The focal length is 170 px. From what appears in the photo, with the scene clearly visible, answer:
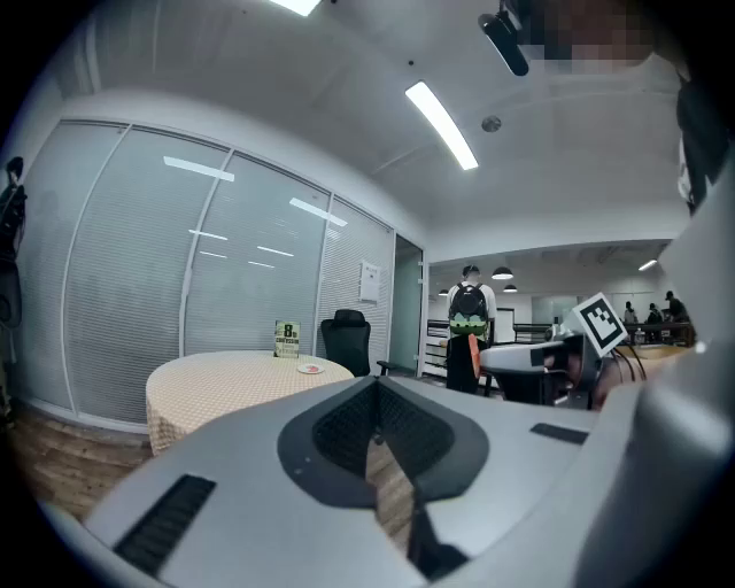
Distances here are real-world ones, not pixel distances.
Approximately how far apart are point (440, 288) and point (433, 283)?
196mm

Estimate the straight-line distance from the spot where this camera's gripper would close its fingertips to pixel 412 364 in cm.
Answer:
308.5

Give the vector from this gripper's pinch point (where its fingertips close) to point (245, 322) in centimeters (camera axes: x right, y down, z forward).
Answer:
(-95.8, 17.0, 104.6)

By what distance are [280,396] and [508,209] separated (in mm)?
3502

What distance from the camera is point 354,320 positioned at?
1675mm

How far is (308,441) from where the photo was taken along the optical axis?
5.1 centimetres

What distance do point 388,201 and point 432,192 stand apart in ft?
3.40

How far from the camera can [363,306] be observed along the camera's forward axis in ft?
6.60

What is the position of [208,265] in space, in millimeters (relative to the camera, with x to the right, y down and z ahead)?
(-1158, -197, 979)

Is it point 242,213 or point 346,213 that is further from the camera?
point 346,213

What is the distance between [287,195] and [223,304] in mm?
1105

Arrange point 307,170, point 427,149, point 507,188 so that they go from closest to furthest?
point 307,170 → point 427,149 → point 507,188

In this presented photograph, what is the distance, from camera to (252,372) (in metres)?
0.73

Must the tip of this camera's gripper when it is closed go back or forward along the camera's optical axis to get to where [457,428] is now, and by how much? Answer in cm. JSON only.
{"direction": "back", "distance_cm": 5.9}

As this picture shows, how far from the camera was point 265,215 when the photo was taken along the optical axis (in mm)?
1279

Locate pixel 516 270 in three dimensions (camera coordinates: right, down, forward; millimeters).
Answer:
(3245, -500, 3139)

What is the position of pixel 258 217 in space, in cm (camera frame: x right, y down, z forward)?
(-91.8, -63.1, 123.8)

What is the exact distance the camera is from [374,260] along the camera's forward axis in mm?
2181

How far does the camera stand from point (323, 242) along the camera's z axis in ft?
5.48

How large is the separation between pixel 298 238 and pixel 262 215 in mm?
371

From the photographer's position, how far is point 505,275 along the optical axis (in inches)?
126.44

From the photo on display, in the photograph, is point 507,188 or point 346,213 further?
point 507,188

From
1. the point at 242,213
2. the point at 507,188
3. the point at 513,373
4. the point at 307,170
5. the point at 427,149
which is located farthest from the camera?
the point at 507,188

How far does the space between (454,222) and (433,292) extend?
152.3 centimetres

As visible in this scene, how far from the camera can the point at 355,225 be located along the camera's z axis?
197.7cm

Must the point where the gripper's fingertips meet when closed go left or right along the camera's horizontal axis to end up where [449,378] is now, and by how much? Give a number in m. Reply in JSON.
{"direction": "right", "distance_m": 0.763}

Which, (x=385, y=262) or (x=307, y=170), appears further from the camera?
(x=385, y=262)
